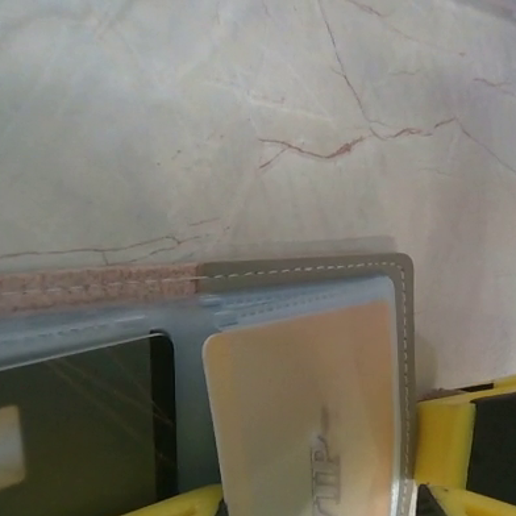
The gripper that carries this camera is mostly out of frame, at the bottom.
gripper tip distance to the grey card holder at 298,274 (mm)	49
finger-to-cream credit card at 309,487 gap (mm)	9
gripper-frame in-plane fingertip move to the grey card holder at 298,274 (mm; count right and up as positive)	(-7, 32)
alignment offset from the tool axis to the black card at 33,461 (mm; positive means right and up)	(-43, 22)
